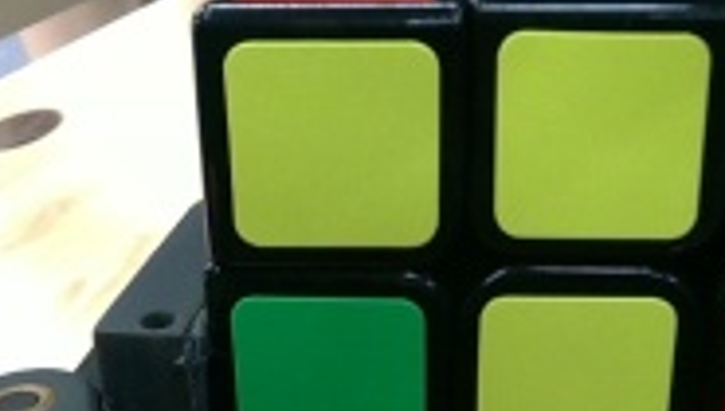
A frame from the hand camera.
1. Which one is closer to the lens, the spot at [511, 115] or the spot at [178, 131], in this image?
The spot at [511, 115]
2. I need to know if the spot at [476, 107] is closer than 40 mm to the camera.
No
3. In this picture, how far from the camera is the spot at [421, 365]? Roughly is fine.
75 mm
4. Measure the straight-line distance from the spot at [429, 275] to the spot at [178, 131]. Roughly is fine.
400 mm
